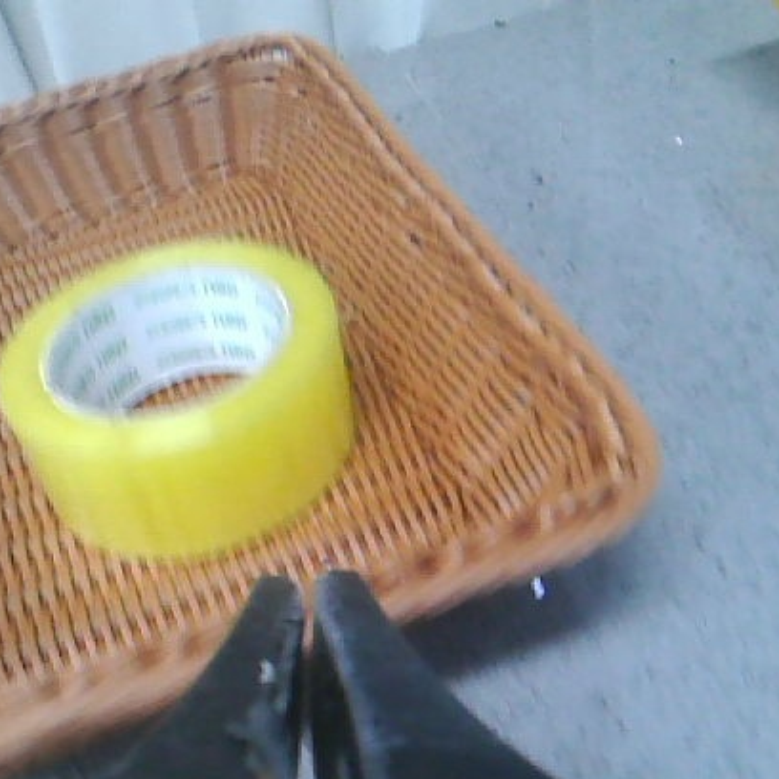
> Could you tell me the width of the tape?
10.2 cm.
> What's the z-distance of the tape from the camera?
26.6 cm.
